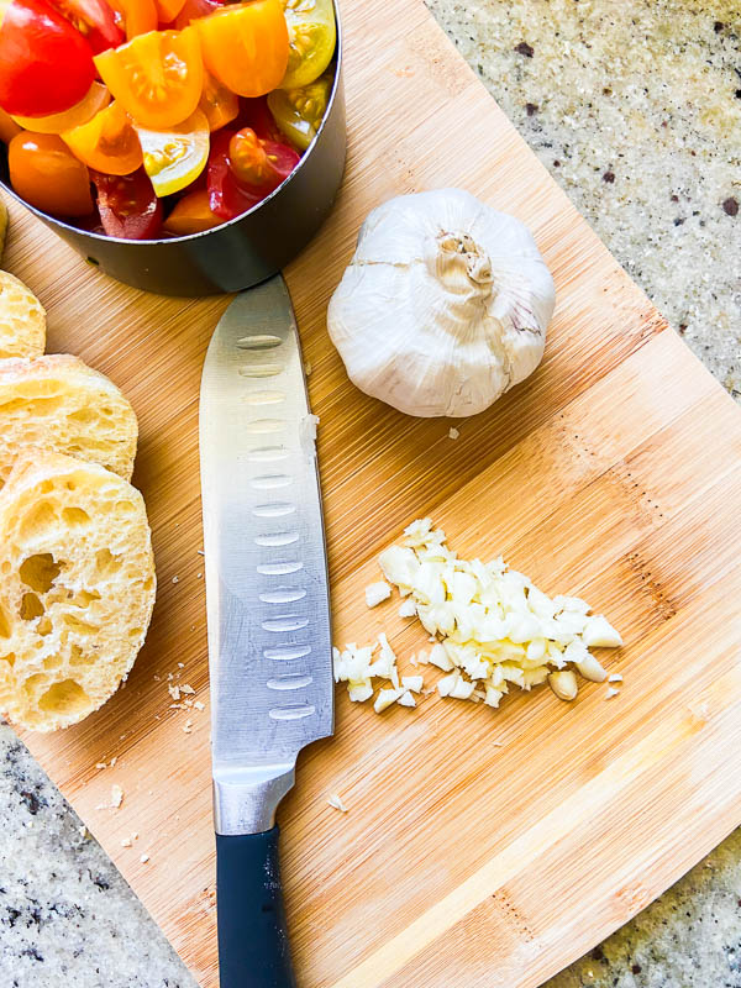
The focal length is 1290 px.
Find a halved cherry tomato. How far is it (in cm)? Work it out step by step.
Position in the image: (156, 77)
Opposite edges: (103, 80), (203, 73)
Apparent size = sqrt((203 - 103)^2 + (80 - 73)^2) = 100 px
True size: about 2.4 cm
Distance from the camera = focal length * true size / apparent size = 1290 * 2.4 / 100 = 31.0 cm
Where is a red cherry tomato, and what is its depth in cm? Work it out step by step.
Position in the image: (240, 189)
Opposite edges: (209, 199), (285, 145)
Apparent size = sqrt((285 - 209)^2 + (199 - 145)^2) = 93 px
True size: about 2.4 cm
Distance from the camera = focal length * true size / apparent size = 1290 * 2.4 / 93 = 33.3 cm
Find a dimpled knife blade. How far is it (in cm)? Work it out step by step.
Position in the image: (259, 557)
Opposite edges: (259, 285), (264, 829)
Apparent size = sqrt((264 - 259)^2 + (829 - 285)^2) = 544 px
True size: about 15.2 cm
Distance from the camera = focal length * true size / apparent size = 1290 * 15.2 / 544 = 36.0 cm
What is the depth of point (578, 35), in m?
0.402
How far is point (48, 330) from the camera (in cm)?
37.8
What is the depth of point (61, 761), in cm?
36.5
